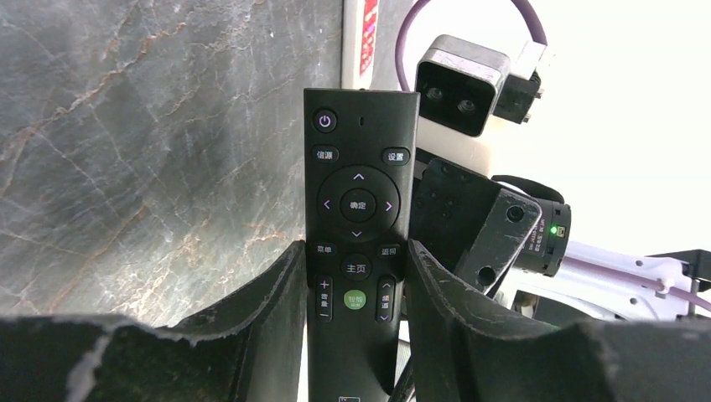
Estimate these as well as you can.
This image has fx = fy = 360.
The image puts point (x=54, y=196) at a depth of eleven centimetres.
The distance between the camera and point (x=321, y=325) comes out to fourteen centimetres.
From the lens, point (x=350, y=188) is about thirteen centimetres away.
